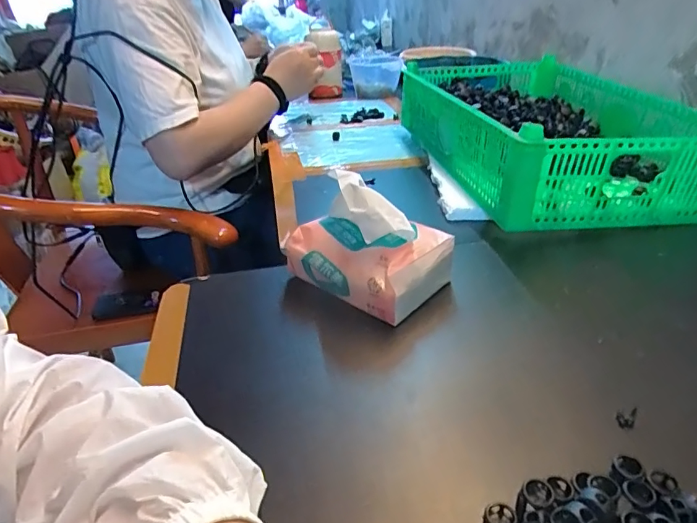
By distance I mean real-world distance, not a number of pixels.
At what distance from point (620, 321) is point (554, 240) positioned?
14.5cm

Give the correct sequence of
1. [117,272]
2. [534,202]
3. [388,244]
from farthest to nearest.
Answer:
[117,272], [534,202], [388,244]

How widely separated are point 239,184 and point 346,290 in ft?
2.00

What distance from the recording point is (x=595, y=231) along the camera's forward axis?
54.2 centimetres

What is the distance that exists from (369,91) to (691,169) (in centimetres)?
80.4

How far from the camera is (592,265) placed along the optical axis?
48.4 centimetres

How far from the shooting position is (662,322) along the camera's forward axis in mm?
398

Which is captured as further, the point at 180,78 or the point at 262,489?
the point at 180,78

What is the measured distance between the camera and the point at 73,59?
0.79m

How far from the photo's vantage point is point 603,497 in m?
0.25

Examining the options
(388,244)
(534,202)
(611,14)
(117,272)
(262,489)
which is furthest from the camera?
(117,272)

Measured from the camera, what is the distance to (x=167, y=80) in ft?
2.33

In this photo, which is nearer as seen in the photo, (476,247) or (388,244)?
(388,244)

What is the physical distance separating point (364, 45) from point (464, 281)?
1.85m

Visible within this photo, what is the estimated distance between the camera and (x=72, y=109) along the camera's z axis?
1.09m

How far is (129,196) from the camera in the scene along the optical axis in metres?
0.94

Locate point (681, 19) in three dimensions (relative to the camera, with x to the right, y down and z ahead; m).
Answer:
(0.463, -0.336, 0.672)

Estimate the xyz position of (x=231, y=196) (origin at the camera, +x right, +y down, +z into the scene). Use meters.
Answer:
(-0.237, -0.131, 0.973)

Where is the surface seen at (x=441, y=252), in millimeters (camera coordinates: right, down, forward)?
(85, -8, 433)

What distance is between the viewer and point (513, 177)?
1.669 feet

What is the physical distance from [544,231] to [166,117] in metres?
0.55

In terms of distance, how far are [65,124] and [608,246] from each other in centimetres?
202.6

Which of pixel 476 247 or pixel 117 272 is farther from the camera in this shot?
pixel 117 272
